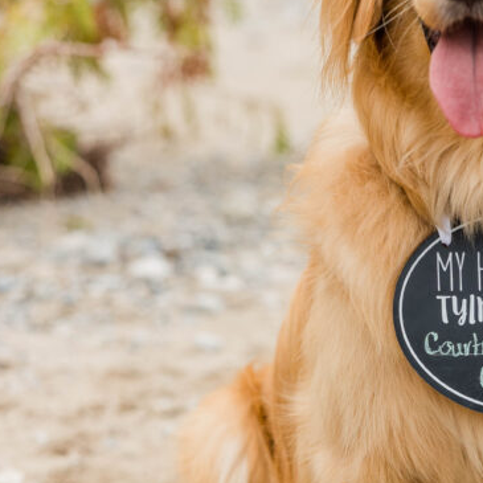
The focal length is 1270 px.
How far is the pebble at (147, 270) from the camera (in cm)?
552.7
